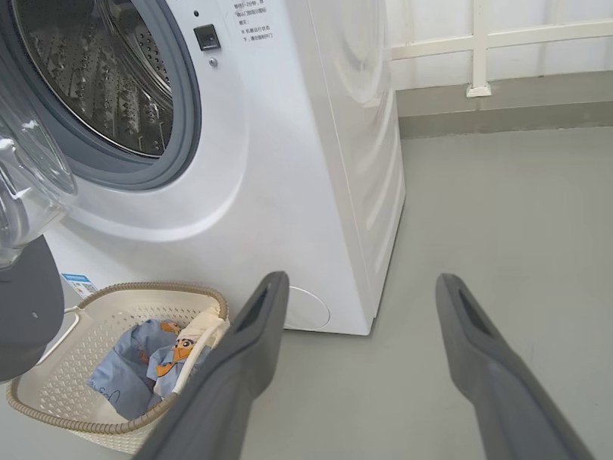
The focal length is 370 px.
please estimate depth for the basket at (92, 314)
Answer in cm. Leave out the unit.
63.4
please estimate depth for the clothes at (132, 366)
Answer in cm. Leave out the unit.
55.6
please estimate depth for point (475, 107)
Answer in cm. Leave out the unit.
97.8
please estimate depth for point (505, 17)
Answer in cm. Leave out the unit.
93.9
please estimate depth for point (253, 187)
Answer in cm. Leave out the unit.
43.6
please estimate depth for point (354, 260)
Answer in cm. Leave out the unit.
47.6
